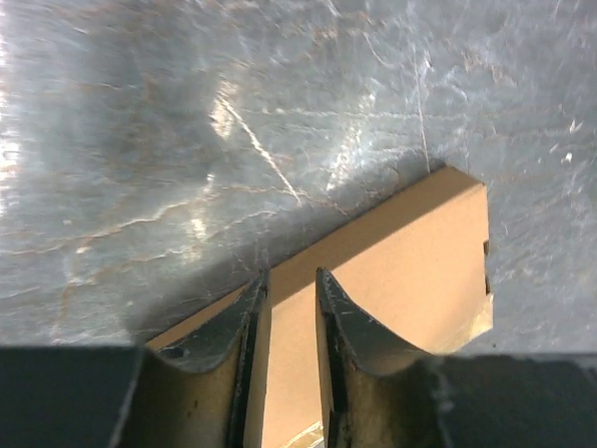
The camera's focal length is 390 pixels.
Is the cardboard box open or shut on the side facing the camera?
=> The side of the box facing the camera is shut.
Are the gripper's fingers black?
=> Yes, the gripper's fingers are black.
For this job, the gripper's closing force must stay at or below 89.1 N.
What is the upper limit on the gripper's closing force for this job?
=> The closing force limit is 89.1 N.
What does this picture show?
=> A plain brown cardboard box lies on a dark grey, scuffed surface, with a black two-fingered gripper in front of it at the bottom of the view.
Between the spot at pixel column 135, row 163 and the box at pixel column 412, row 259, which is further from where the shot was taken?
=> The box at pixel column 412, row 259.
